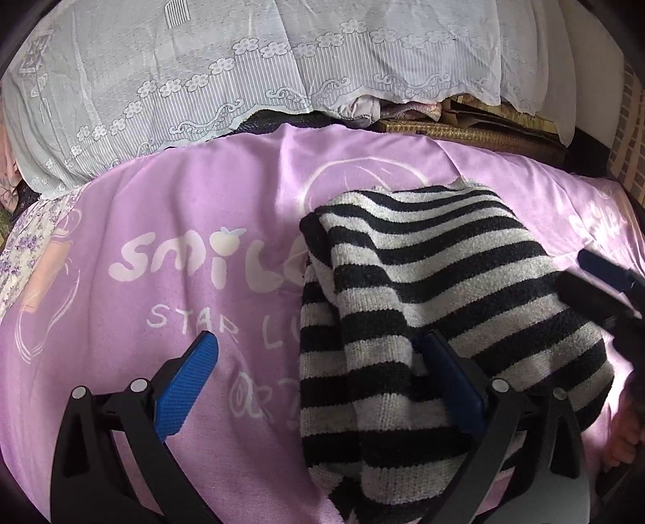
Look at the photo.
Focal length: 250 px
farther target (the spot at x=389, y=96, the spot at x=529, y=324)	spot at x=389, y=96
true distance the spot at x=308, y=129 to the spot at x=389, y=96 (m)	0.203
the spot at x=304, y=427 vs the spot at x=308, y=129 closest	spot at x=304, y=427
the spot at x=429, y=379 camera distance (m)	0.092
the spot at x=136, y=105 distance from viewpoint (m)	0.343
